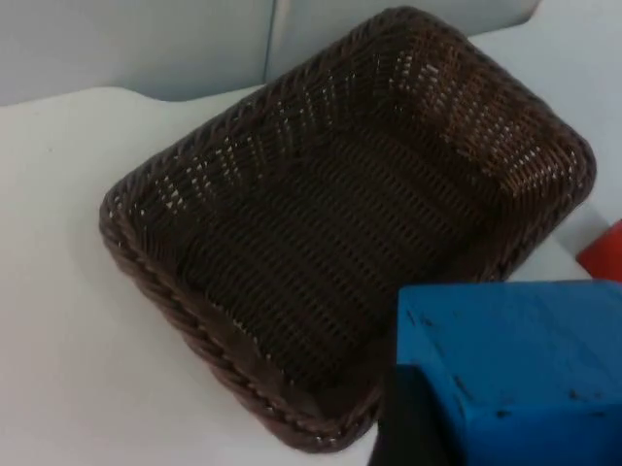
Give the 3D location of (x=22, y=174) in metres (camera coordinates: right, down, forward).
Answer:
(-0.197, -0.048, 0.407)

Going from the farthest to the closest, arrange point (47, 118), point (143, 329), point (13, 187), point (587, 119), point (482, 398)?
point (587, 119), point (47, 118), point (13, 187), point (143, 329), point (482, 398)

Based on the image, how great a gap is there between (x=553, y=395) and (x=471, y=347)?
0.053 feet

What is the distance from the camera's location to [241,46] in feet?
1.537

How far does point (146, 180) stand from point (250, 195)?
0.086m

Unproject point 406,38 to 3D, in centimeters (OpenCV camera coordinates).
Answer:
(6.8, -15.2, 44.0)

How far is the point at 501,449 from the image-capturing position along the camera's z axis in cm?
9.1

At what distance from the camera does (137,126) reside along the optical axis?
0.438m

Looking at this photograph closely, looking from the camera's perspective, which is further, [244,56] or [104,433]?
[244,56]

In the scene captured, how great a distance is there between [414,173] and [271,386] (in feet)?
0.691

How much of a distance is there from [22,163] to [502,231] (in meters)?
0.330

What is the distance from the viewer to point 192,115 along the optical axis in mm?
451

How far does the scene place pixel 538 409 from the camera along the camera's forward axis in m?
0.088

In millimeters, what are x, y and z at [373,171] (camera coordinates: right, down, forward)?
(44, -54, 441)

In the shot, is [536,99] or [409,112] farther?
[409,112]

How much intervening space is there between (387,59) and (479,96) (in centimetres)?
7.3

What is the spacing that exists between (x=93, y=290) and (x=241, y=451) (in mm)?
137

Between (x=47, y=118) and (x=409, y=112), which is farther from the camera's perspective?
(x=409, y=112)

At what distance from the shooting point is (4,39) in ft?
1.231

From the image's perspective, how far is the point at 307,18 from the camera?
472 mm

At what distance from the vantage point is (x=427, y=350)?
0.355ft

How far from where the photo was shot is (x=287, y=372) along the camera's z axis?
1.181 feet

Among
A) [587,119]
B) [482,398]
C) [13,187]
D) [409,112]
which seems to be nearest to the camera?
[482,398]
